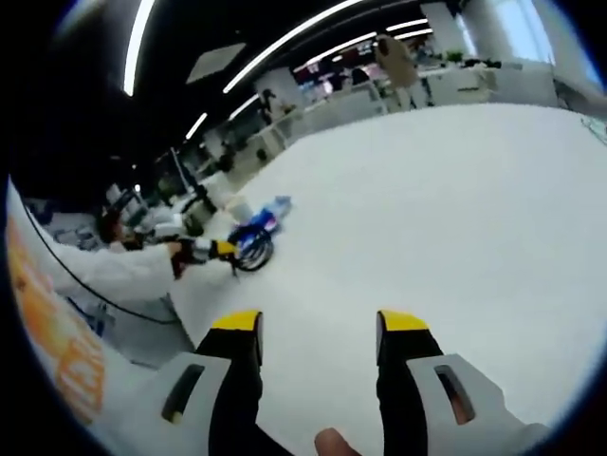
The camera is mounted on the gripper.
<question>How far off is the spot at (456, 95) from whoever took this picture?
1: 1895 millimetres
2: 6056 millimetres
3: 3388 millimetres
4: 1060 millimetres</question>
<answer>1</answer>
<question>Could you check which is nearer to the camera, the spot at (400, 166) or the spot at (302, 394)?
1: the spot at (400, 166)
2: the spot at (302, 394)</question>
<answer>2</answer>
<question>Checking: how far is the spot at (341, 196) from my camera right now?
1: 487 millimetres
2: 250 millimetres
3: 947 millimetres
4: 128 millimetres</question>
<answer>1</answer>
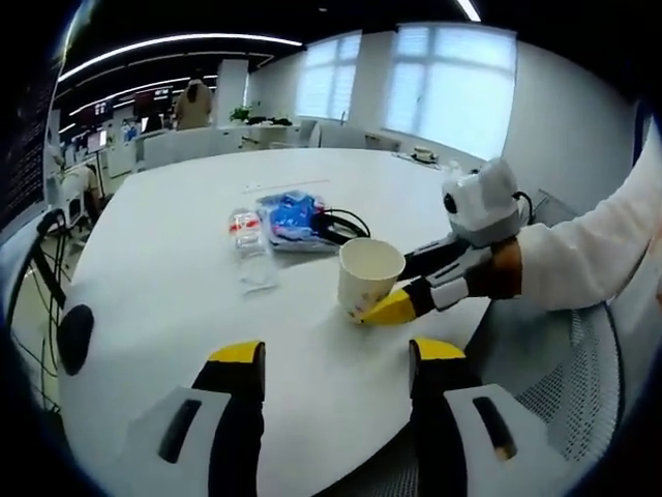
<question>How far off is the spot at (192, 225) from whoever took this picture?
1: 246 millimetres
2: 166 millimetres
3: 365 millimetres</question>
<answer>3</answer>
<question>Could you check which is nearer to the camera, the spot at (166, 287) or the spot at (213, 176)?
1: the spot at (213, 176)
2: the spot at (166, 287)</question>
<answer>2</answer>
<question>Checking: how far is the spot at (297, 142) from my camera right now?
1: 1279 millimetres
2: 2561 millimetres</question>
<answer>2</answer>
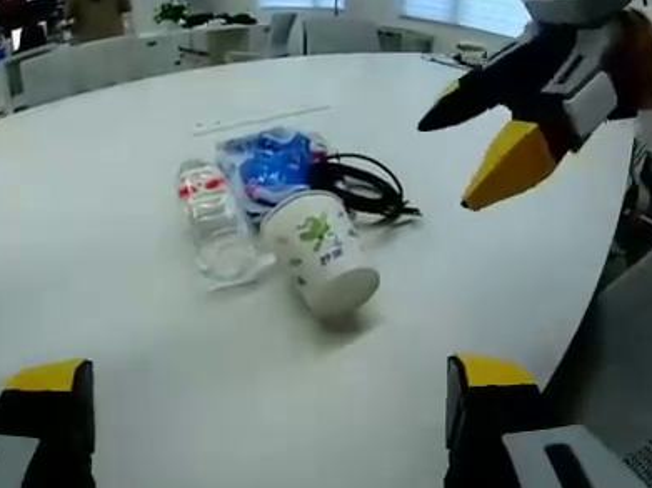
<question>How far off is the spot at (289, 460) from whoever took this picture?
1: 173 millimetres
2: 72 millimetres
3: 112 millimetres
4: 46 millimetres</question>
<answer>1</answer>
<question>Could you check which is nearer to the camera, the spot at (32, 273) or the spot at (255, 139)?
1: the spot at (255, 139)
2: the spot at (32, 273)</question>
<answer>2</answer>
<question>Checking: how far is the spot at (139, 47) from my camera right now?
1: 479 millimetres
2: 1802 millimetres
3: 929 millimetres</question>
<answer>3</answer>
